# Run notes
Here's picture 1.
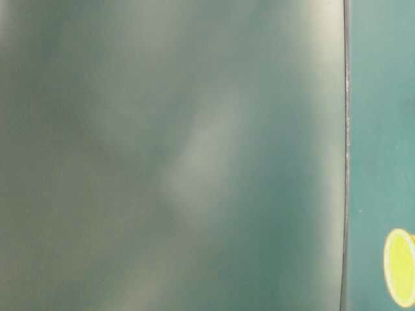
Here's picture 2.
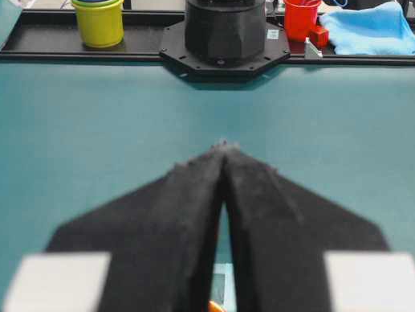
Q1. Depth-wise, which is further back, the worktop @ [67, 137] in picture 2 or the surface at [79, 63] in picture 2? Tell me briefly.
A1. The surface at [79, 63] in picture 2 sits farther back.

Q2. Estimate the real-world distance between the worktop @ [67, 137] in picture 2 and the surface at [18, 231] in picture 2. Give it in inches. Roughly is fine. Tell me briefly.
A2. Straight line: 7 inches.

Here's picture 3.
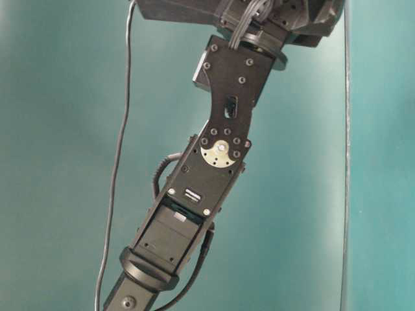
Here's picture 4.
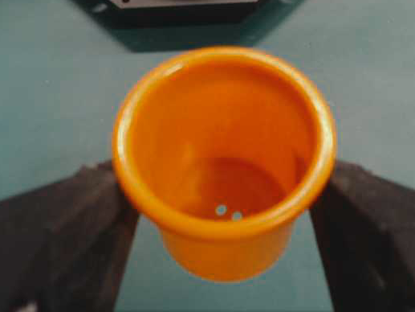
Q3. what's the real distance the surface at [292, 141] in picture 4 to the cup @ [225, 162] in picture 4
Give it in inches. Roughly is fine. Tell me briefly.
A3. Around 1 inch, point to point.

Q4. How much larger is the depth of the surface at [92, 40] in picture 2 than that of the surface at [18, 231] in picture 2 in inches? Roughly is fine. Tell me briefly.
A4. About 13 inches.

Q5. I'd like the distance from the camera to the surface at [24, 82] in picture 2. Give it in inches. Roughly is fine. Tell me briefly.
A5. Somewhere near 29 inches.

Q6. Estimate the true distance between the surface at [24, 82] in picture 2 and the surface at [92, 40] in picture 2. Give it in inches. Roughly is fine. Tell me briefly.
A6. I get 5 inches.

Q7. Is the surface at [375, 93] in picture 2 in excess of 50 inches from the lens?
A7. no

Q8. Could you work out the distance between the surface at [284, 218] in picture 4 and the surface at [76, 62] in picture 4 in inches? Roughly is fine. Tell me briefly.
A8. Approximately 9 inches.

